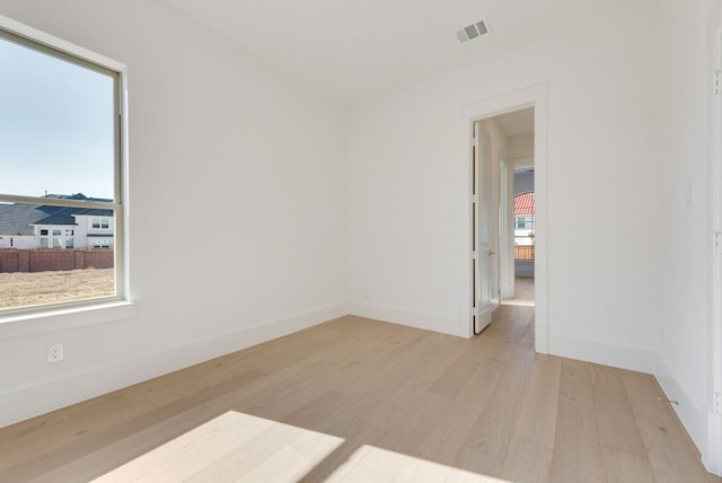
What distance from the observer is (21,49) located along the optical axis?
6.55ft

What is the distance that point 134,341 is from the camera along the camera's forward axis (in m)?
2.36

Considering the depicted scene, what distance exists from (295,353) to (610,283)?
2991 mm

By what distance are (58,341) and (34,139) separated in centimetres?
138

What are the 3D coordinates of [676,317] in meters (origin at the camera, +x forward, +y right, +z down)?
(2.09, 2.19, 0.53)

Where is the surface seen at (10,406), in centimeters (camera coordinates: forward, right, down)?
(184, -215, 102)

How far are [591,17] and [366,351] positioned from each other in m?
3.74

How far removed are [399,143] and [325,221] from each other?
146cm

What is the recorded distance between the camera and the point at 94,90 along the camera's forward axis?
7.55 ft

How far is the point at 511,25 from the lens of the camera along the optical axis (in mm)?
2789

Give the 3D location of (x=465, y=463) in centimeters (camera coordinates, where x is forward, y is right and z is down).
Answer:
(153, 53, 113)

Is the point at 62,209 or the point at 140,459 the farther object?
the point at 62,209

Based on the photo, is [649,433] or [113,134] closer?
[649,433]

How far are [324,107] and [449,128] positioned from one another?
1734 millimetres

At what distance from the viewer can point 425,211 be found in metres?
3.81

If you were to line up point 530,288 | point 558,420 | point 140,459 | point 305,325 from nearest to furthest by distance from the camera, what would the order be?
point 140,459
point 558,420
point 305,325
point 530,288

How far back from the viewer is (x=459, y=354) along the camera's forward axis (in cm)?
295

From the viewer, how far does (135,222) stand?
7.80ft

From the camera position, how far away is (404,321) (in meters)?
3.95

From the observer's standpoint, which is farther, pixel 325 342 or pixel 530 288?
pixel 530 288

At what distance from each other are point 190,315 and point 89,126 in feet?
5.50

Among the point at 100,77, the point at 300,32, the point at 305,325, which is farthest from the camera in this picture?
the point at 305,325

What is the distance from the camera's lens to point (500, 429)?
1799mm
